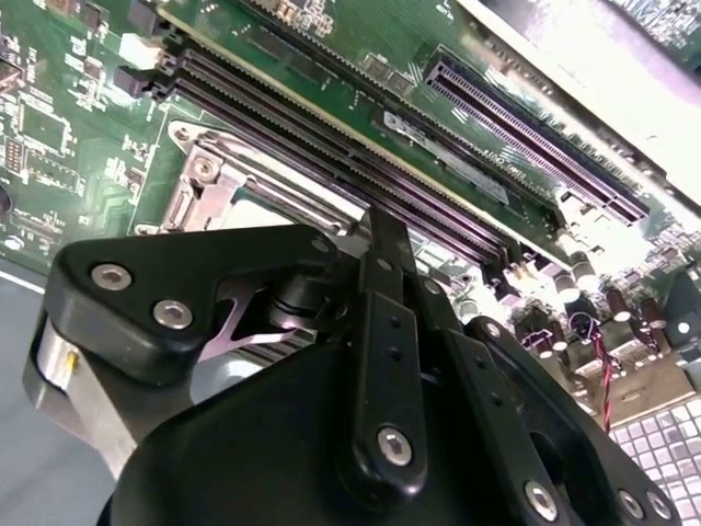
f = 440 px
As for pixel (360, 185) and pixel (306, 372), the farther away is pixel (360, 185).
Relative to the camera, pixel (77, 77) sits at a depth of 14.5 centimeters.
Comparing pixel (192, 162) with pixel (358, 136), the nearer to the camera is pixel (358, 136).
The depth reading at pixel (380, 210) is 15.1 centimeters.
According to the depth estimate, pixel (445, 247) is 17.1 centimeters from the camera.
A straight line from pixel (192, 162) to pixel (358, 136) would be 7.4 centimeters long.
